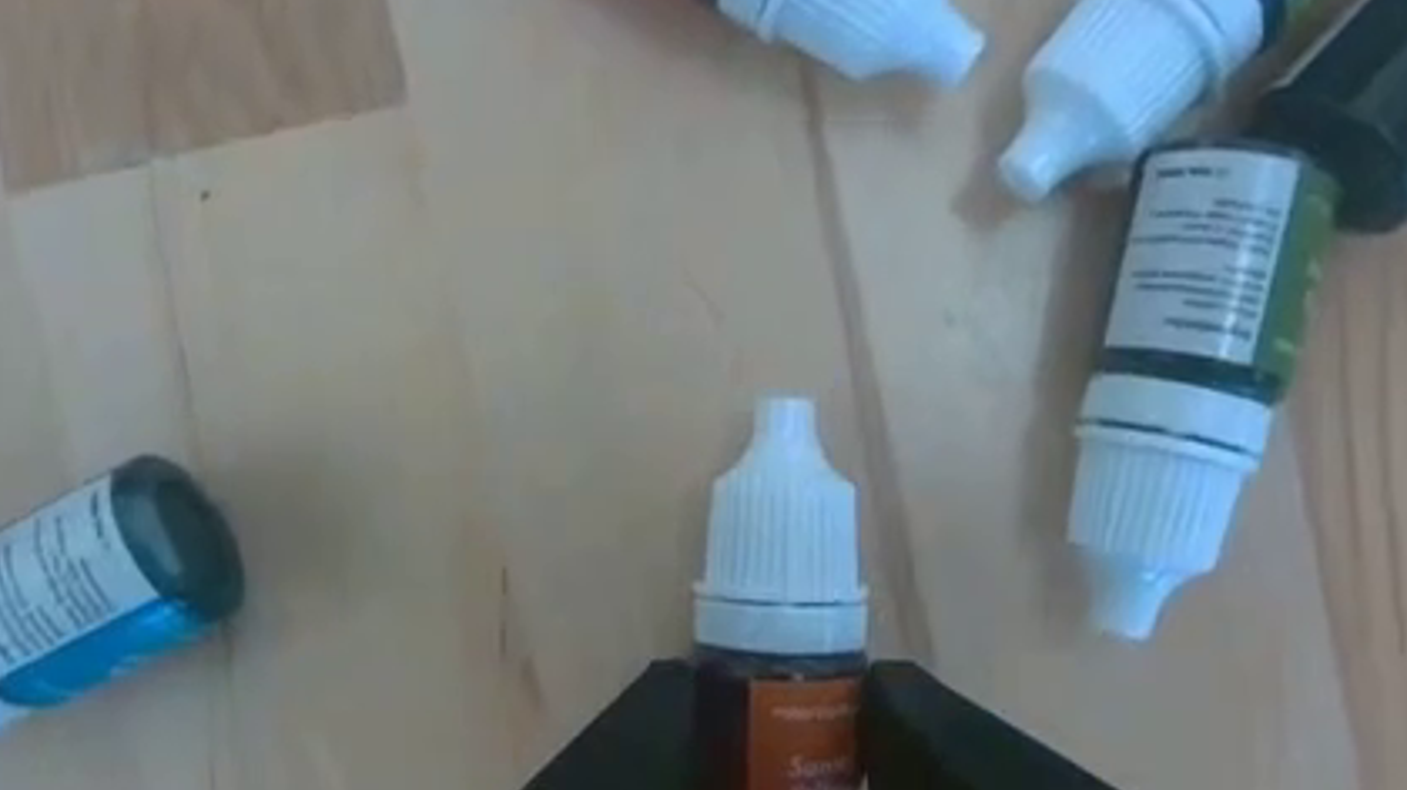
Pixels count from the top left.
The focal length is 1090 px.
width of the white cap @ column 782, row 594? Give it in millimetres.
14 mm
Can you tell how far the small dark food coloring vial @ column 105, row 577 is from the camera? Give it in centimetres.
10.4 cm
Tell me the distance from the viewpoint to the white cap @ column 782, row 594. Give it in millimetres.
105 mm
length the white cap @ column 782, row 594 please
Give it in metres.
0.027 m
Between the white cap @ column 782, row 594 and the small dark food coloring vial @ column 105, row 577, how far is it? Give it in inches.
2.6 in
